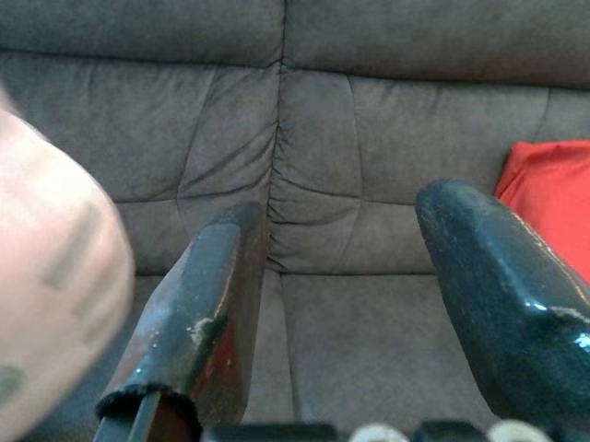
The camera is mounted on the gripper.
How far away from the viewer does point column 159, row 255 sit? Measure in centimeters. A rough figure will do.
Point column 159, row 255 sits about 57 cm away.
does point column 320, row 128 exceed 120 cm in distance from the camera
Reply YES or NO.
NO.
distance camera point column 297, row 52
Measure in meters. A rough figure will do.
Estimated at 0.53 m.
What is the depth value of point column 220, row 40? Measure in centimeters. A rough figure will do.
Roughly 50 cm from the viewpoint.
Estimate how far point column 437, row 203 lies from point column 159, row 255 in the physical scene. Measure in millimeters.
I'd say 541 mm.
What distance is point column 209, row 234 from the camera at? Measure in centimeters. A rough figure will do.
7 cm or so.
